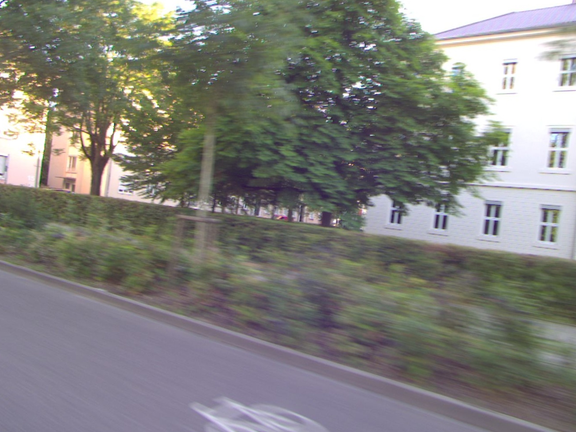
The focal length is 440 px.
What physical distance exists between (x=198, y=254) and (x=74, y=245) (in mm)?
2593

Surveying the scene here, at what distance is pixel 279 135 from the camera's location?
1481 cm

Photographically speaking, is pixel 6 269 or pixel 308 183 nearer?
pixel 6 269

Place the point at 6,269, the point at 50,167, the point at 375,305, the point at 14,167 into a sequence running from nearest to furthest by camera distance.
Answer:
the point at 375,305, the point at 6,269, the point at 14,167, the point at 50,167

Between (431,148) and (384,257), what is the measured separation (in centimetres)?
642

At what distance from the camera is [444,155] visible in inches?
622

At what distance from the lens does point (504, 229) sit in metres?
24.0

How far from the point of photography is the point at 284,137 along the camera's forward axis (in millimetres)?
14671

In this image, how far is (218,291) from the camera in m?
7.91

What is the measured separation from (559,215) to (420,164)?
1214cm

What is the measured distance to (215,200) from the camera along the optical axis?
29.1 m

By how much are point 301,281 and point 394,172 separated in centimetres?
978

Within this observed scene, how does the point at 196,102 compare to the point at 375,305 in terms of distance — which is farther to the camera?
the point at 196,102

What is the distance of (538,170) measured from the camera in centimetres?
2314

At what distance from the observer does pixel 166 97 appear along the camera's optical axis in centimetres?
775

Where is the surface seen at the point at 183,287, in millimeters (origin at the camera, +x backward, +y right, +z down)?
(-7692, -1786, 1196)

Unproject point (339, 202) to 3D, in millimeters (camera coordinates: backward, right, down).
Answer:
(-16776, 2004, -524)

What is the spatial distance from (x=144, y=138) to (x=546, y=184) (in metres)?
21.2

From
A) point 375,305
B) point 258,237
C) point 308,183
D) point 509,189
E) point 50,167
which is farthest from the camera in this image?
point 50,167

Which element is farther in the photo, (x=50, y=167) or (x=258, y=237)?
(x=50, y=167)

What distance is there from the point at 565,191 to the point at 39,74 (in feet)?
77.7

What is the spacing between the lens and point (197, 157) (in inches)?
628

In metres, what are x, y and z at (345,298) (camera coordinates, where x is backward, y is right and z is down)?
(-4.90, 0.66, 0.90)
